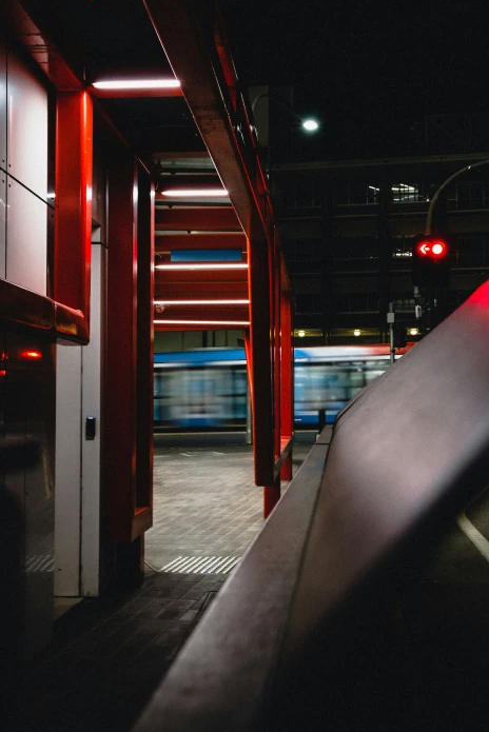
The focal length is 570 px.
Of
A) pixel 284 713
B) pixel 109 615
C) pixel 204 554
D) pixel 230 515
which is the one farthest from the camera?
pixel 230 515

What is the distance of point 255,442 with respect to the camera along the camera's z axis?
580 cm

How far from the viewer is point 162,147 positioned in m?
5.41

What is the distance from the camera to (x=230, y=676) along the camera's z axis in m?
1.00

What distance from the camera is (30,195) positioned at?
3.77 meters

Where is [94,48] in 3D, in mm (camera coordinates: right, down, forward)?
(-1060, -2240, 3992)

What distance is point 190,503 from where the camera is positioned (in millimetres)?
9496

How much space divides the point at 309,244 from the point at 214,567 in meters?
35.8

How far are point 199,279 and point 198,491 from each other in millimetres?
3947

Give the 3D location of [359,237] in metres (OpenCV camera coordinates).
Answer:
(7.75, -8.64, 38.31)

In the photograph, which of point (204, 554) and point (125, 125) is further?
point (204, 554)

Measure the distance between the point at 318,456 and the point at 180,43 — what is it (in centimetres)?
284

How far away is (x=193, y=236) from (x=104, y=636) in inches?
204

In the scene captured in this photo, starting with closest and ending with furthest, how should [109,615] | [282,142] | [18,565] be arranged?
[18,565] → [109,615] → [282,142]

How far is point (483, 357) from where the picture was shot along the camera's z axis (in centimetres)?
127

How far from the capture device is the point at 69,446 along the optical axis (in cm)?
513

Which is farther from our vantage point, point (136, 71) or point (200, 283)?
point (200, 283)

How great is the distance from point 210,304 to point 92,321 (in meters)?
6.20

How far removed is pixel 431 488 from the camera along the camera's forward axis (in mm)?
1013

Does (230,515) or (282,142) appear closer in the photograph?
(230,515)

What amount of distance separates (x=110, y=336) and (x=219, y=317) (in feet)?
23.6

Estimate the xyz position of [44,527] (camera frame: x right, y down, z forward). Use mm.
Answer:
(-1387, 1119, 3982)

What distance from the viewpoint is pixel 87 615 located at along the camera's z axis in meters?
4.68
